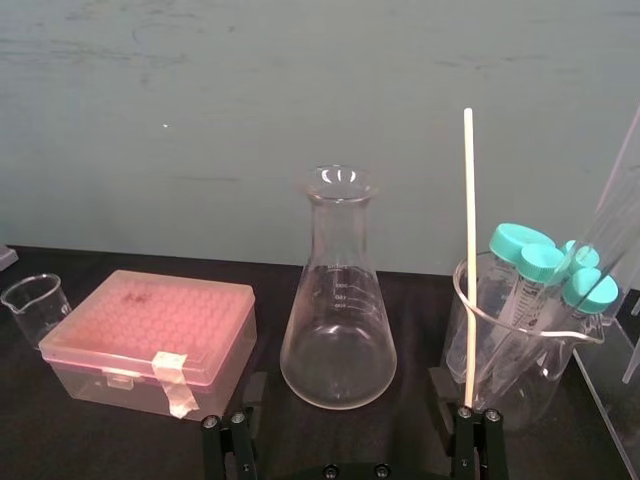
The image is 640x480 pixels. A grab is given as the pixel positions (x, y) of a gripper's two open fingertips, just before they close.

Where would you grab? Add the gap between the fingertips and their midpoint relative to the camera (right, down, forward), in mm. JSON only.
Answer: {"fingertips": [[281, 240], [395, 241]], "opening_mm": 64, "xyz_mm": [8, -3, 222]}

